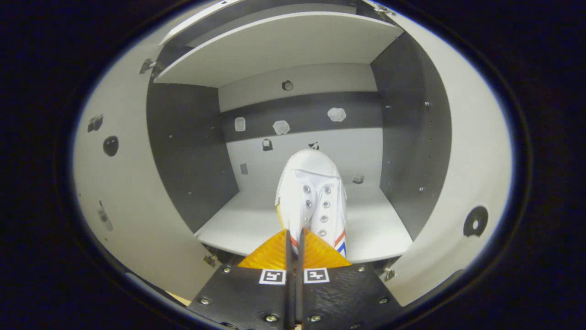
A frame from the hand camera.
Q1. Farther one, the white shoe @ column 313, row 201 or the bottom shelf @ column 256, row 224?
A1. bottom shelf

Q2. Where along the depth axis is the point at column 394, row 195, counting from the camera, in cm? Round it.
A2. 29

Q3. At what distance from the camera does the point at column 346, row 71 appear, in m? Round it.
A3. 0.30

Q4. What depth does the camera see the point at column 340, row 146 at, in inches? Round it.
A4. 15

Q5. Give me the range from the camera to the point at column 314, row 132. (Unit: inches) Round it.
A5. 15

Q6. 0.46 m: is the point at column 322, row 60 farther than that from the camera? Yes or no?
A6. no

